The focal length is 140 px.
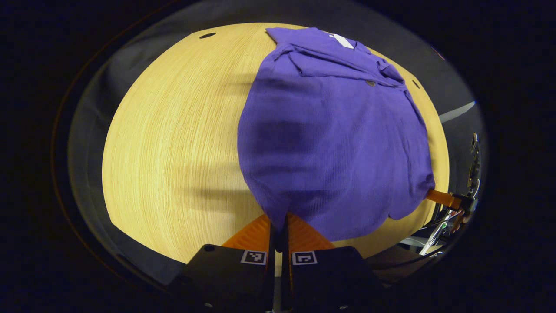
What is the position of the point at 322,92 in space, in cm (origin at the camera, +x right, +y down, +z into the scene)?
(6.5, -11.0, 17.0)

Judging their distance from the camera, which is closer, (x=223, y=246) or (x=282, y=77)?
(x=223, y=246)

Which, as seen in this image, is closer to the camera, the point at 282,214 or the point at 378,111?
the point at 282,214

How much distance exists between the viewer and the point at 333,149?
0.507 ft

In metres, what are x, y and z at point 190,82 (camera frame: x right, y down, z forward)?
(-0.146, -0.147, 0.162)

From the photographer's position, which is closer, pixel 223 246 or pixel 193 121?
pixel 223 246

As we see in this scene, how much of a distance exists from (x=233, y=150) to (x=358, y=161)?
154 mm

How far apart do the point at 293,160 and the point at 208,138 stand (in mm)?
107

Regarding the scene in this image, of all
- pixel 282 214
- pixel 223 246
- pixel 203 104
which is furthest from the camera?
pixel 203 104

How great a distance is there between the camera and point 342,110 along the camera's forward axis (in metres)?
0.168

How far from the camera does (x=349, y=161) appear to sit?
15.4 centimetres

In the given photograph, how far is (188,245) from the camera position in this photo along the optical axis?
0.427 ft

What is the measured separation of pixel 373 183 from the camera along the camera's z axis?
15.4 centimetres

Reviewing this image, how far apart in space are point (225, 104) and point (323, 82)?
0.150m

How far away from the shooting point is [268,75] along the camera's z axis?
0.167 meters

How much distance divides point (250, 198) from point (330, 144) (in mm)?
117

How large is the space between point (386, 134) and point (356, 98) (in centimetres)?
8.3

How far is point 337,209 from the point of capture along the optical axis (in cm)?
14.7

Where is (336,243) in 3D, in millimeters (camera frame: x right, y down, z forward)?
(85, 134, 152)

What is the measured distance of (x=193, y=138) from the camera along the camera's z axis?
0.152m

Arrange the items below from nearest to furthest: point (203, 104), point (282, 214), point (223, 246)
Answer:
point (223, 246), point (282, 214), point (203, 104)

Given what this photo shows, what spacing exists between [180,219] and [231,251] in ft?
0.409

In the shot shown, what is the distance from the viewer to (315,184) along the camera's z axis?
0.483 feet
